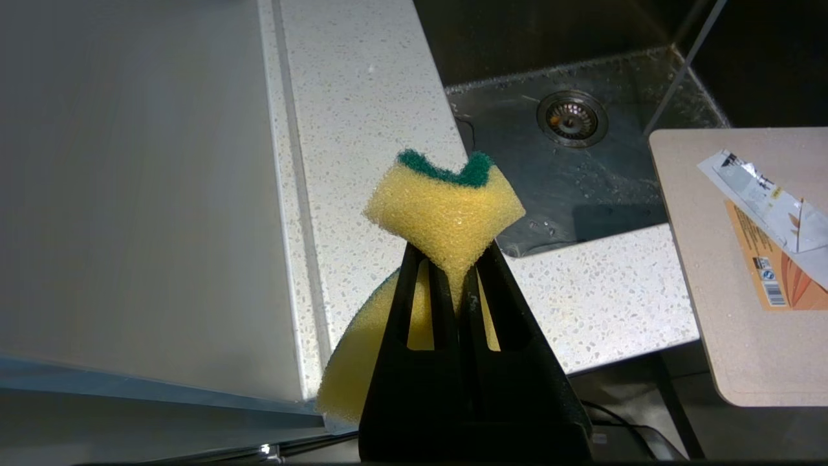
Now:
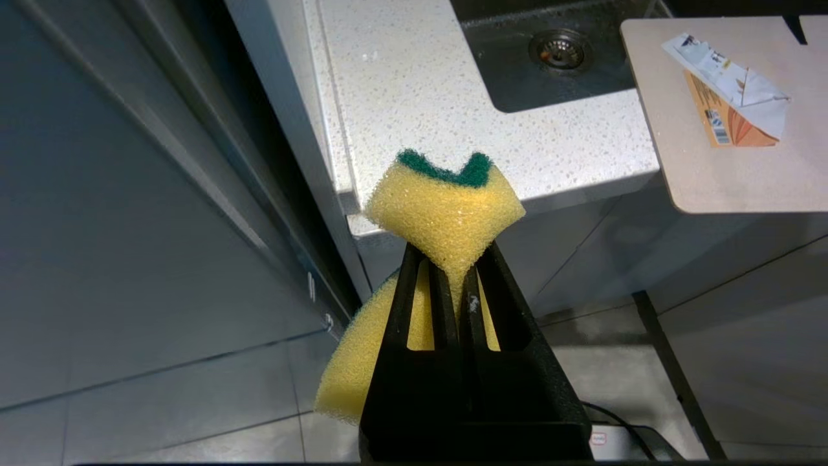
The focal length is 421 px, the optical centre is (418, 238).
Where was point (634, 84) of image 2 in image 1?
[666, 218]
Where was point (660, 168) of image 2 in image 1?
[700, 338]
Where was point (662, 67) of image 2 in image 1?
[699, 196]
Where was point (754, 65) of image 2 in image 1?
[810, 195]
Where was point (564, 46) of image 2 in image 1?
[576, 110]
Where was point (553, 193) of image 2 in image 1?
[570, 373]
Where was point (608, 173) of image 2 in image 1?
[637, 345]
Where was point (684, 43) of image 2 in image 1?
[725, 162]
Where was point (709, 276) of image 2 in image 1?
hidden
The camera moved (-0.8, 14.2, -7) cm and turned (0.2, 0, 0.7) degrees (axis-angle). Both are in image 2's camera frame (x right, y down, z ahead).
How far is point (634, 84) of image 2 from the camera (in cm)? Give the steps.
Match in image 1: (666, 218)
Lens distortion: small
With the camera's turn undone = (666, 218) rotated by (-0.2, 0, -0.7) degrees = (666, 216)
Shift in y = 216 − 84 = 132 px
Pixels from centre = 216 − 238 = -22 px
Depth = (focal length × move down − pixels from centre × move ahead) / shift = (421 × 14.2 − (-22) × (-7)) / 132 = (5978.2 − 154) / 132 = 5824.2 / 132 = 44.1 cm
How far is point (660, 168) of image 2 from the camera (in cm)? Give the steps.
Match in image 1: (700, 338)
Lens distortion: small
With the camera's turn undone = (700, 338) rotated by (-0.2, 0, -0.7) degrees = (701, 336)
Shift in y = 336 − 168 = 168 px
Pixels from centre = 336 − 238 = 98 px
Depth = (focal length × move down − pixels from centre × move ahead) / shift = (421 × 14.2 − 98 × (-7)) / 168 = (5978.2 − (-686)) / 168 = 6664.2 / 168 = 39.7 cm
